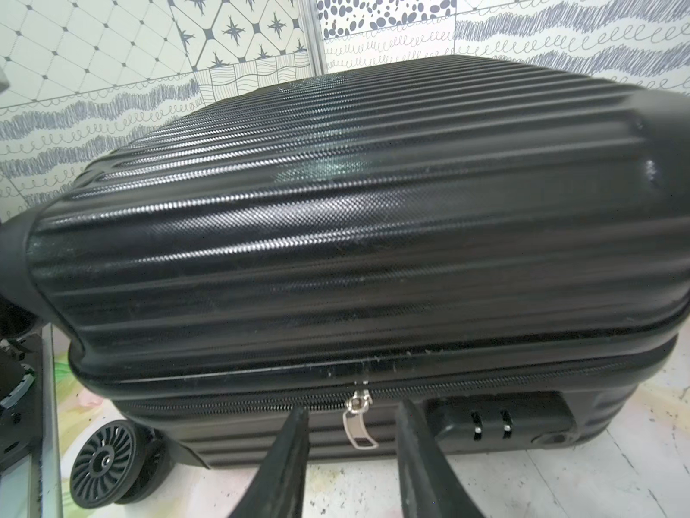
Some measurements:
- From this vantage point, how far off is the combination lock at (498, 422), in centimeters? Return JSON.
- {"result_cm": 16.2}
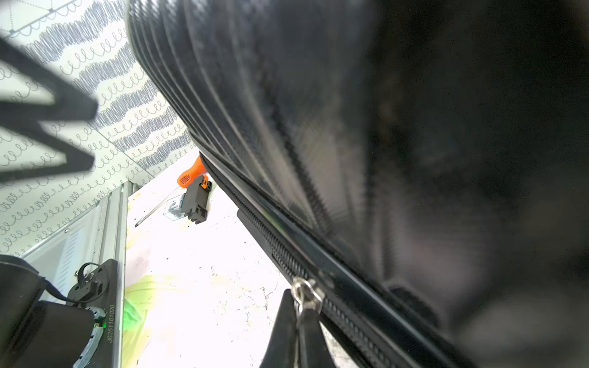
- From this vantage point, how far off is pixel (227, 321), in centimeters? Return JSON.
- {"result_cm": 20.8}
